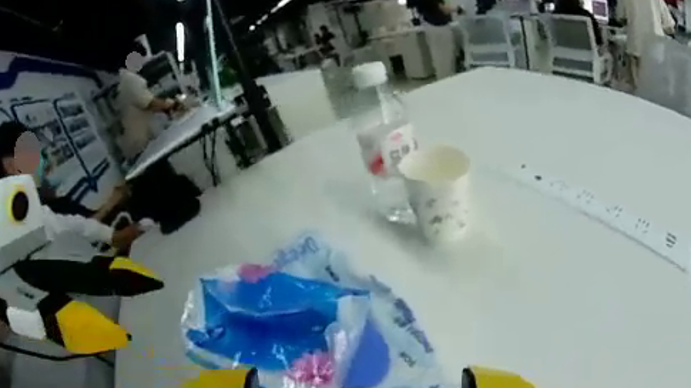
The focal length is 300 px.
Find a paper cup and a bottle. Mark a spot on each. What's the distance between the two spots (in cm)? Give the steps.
Paper cup: at (436, 173), depth ≈ 27.4 cm
Bottle: at (382, 126), depth ≈ 27.7 cm
Offset across the image ≈ 6.9 cm
Depth offset = 27.7 − 27.4 = 0.3 cm
Total distance = √(offset across the image² + depth offset²) = √(6.9² + 0.3²) = 6.9 cm
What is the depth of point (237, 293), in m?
0.230
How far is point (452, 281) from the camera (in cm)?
26.4
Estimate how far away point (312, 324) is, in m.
0.199
